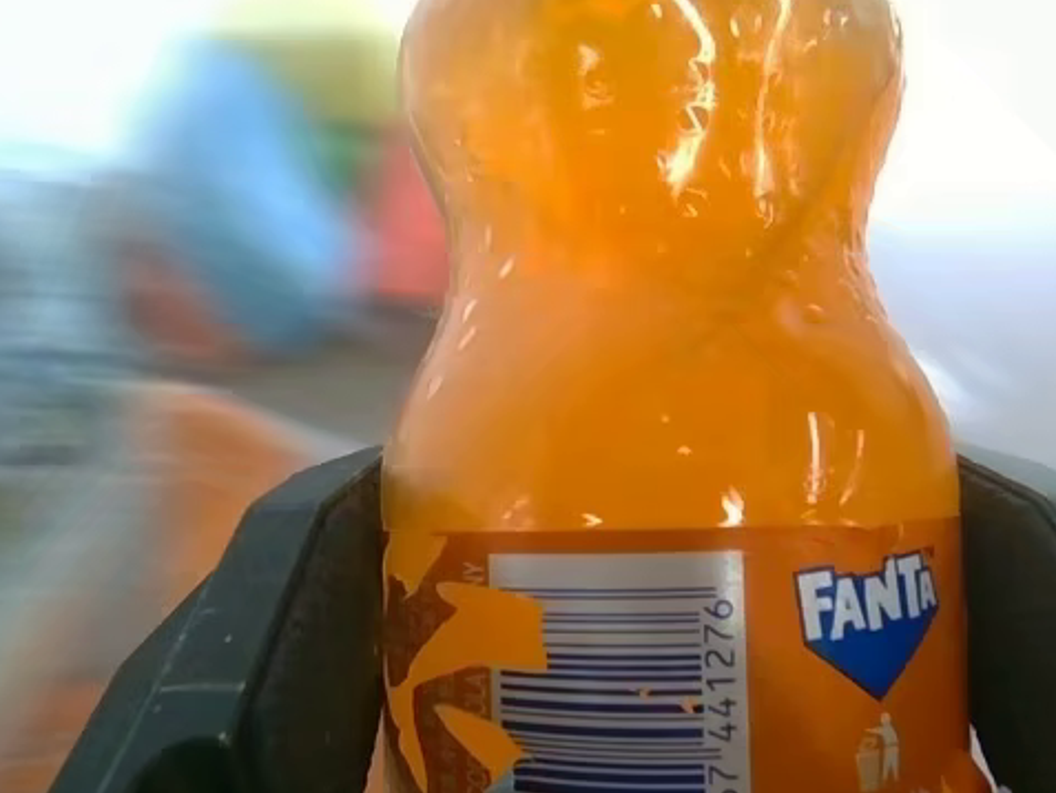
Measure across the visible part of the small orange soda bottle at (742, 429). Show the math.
Physical size ~ 5.3 cm
Endpoints: (397, 429), (946, 429)
Size in the image = 946 - 397 = 549 px
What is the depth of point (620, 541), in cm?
7.2
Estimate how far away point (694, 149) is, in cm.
8.1
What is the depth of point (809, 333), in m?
0.081
